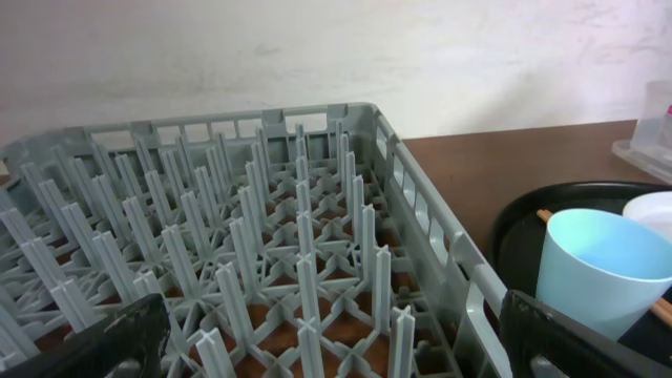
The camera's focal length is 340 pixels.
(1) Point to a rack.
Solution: (263, 242)
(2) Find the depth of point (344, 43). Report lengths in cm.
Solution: 54.4 centimeters
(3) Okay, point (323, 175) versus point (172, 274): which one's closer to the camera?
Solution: point (172, 274)
